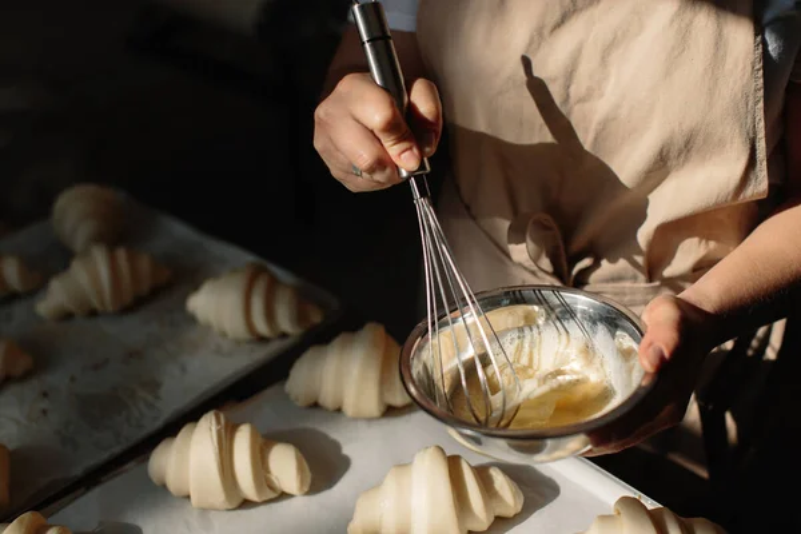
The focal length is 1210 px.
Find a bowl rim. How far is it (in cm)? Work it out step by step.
Position in the image: (525, 431)
Endpoints: (402, 381), (656, 375)
Span in pixels = √((656 - 402)² + (381 - 375)²) = 254 px
True span ≈ 14.7 cm
Depth = focal length × true span / span in pixels = 1210 × 14.7 / 254 = 70.0 cm
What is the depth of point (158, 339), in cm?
110.7
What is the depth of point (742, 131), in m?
0.82
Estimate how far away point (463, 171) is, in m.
0.95
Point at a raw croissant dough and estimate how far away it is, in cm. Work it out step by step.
Position in the image: (227, 465)
Endpoints: (150, 458), (310, 473)
Span in pixels = √((310 - 150)² + (473 - 458)²) = 161 px
True span ≈ 11.8 cm
Depth = focal length × true span / span in pixels = 1210 × 11.8 / 161 = 88.7 cm
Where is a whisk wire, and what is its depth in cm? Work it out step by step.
Position in the image: (475, 314)
Endpoints: (411, 180), (494, 423)
Span in pixels = √((494 - 411)² + (423 - 180)²) = 257 px
True span ≈ 16.7 cm
Depth = focal length × true span / span in pixels = 1210 × 16.7 / 257 = 78.6 cm
